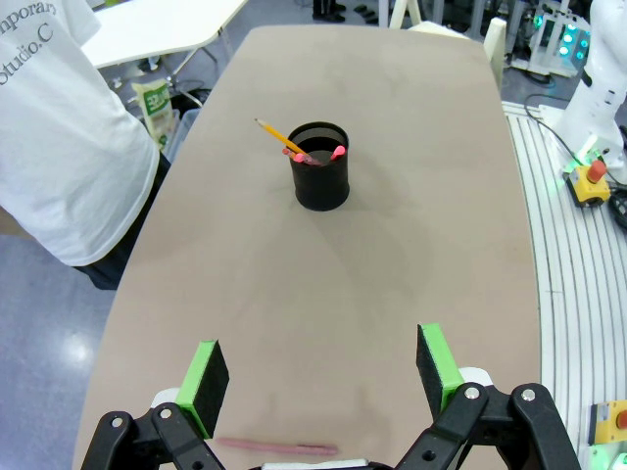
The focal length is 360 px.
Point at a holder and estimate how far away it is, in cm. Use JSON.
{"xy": [320, 178], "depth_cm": 45.5}
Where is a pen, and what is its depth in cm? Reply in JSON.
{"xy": [276, 447], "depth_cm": 36.3}
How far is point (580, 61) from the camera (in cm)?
209.3
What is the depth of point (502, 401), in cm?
9.0
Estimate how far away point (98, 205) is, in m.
0.61
